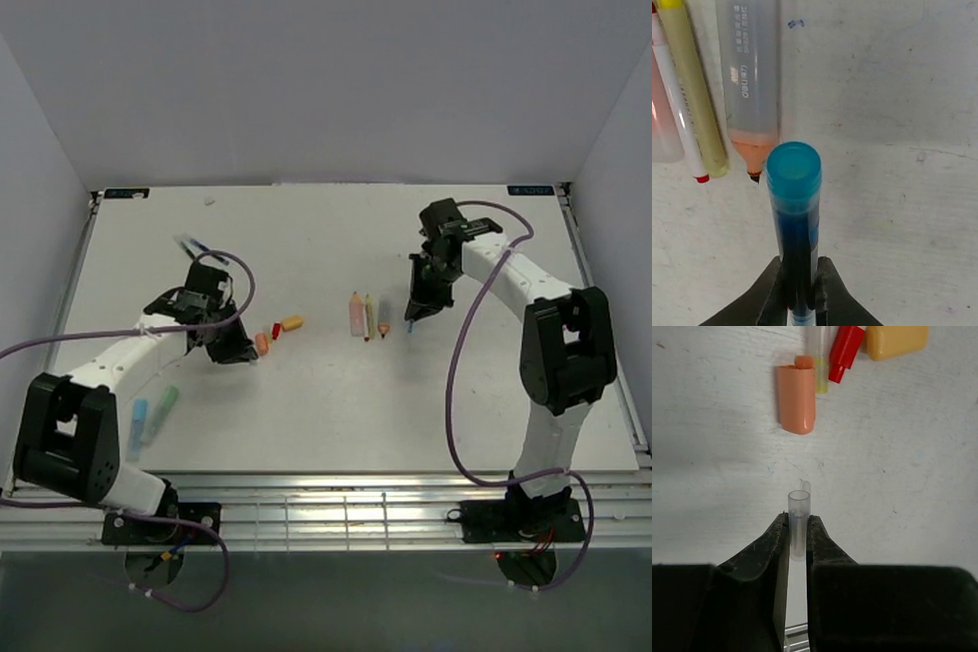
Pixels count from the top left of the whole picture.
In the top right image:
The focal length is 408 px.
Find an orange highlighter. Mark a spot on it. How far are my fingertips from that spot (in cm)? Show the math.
Where the fingertips would meet: at (803, 266), depth: about 14.9 cm
Orange highlighter: at (747, 59), depth: about 16.2 cm
Forward = object depth - fingertip depth = 16.2 - 14.9 = 1.3 cm
Right of the fingertips: about -2.3 cm
Down from the fingertips: about -8.1 cm
Distance = sqrt(forward^2 + right^2 + down^2) = sqrt(1.3^2 + (-2.3)^2 + (-8.1)^2) = 8.5 cm
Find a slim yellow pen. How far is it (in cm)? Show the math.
Position in the image: (686, 70)
Edge pixels: (677, 74), (703, 67)
Size in the image = sqrt((703 - 677)^2 + (74 - 67)^2) = 27 px
Real size: about 1.2 cm
Depth = focal length * real size / size in the image = 408 * 1.2 / 27 = 18.1 cm
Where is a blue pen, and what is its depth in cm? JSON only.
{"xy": [794, 199], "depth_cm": 8.4}
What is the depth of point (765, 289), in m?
0.110
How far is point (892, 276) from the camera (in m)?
0.233
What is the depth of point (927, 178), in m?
0.188
